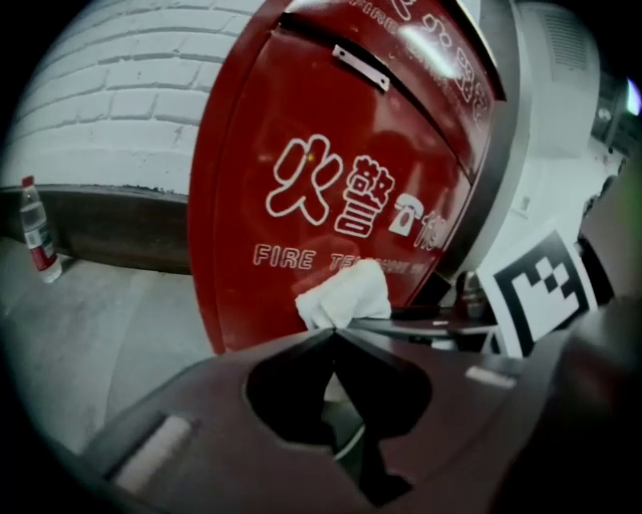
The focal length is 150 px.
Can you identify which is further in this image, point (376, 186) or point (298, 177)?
point (376, 186)

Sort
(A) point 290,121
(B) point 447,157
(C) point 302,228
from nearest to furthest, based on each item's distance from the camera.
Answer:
(A) point 290,121 < (C) point 302,228 < (B) point 447,157

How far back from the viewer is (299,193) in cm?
9.7

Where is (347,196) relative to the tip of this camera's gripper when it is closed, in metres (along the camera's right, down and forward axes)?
(0.009, -0.099, 0.001)

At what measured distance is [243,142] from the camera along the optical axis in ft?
0.228

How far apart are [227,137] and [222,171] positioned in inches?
0.80

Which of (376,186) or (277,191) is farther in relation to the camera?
(376,186)

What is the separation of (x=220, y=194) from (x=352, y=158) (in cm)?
9.3

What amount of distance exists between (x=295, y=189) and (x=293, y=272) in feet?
0.216

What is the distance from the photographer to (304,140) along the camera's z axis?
8.1cm

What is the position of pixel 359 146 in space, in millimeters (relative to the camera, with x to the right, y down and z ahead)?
(25, -80, 95)

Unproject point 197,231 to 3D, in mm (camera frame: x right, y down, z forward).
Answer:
(-85, -16, 82)

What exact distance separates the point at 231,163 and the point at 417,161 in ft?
0.515

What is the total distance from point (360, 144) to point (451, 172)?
0.476 ft

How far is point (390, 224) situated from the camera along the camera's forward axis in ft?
0.465

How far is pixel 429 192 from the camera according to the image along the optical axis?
144 millimetres

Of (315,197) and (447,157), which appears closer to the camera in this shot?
(315,197)

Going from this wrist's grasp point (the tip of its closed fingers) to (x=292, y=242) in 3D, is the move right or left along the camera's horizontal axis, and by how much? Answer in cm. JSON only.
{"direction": "left", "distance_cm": 3.3}

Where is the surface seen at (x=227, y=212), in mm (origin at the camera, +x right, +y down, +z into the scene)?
(-63, -27, 85)

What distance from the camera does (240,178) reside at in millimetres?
79

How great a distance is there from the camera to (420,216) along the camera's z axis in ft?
0.508

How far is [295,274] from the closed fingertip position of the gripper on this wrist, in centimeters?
5.2

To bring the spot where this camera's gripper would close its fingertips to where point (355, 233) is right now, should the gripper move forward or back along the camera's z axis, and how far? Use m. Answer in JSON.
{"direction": "forward", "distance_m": 0.020}

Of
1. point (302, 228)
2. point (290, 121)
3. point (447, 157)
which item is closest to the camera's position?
point (290, 121)

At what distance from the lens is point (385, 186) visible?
0.119 meters

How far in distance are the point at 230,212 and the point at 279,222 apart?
33mm

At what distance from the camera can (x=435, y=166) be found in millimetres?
130
